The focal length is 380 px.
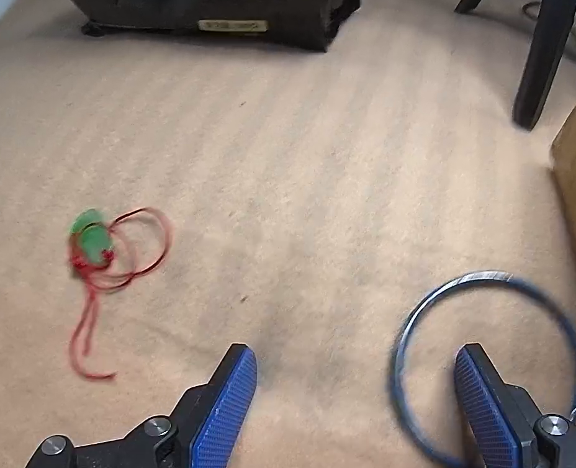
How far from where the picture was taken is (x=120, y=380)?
0.116 metres

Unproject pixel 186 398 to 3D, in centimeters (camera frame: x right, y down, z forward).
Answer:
(-2.7, 4.1, 8.9)

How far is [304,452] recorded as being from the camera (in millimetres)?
100

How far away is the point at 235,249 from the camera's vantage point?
0.138 meters

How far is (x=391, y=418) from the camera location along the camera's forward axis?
10.2cm

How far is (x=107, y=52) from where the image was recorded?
233 mm

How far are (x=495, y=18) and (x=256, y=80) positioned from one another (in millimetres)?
193

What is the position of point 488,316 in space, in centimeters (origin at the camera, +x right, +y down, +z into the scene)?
(6.7, 2.8, 11.4)

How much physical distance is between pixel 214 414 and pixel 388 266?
7.7 centimetres

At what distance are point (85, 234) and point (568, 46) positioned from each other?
33.3 cm

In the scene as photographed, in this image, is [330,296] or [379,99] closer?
[330,296]

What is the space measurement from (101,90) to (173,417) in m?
0.201

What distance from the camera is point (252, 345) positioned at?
4.68 inches

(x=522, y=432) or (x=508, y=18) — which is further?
(x=508, y=18)

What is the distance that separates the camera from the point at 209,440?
77 millimetres

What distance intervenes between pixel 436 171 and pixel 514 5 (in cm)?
22.9

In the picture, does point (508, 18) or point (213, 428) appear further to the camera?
point (508, 18)

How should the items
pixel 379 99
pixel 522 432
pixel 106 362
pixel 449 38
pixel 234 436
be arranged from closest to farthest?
pixel 522 432
pixel 234 436
pixel 106 362
pixel 379 99
pixel 449 38

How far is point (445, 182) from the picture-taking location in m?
0.145

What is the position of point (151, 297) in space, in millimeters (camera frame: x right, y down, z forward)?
(-50, 22, 132)

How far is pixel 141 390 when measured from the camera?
114mm

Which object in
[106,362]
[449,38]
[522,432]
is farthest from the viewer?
[449,38]

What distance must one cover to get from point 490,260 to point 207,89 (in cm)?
16.0
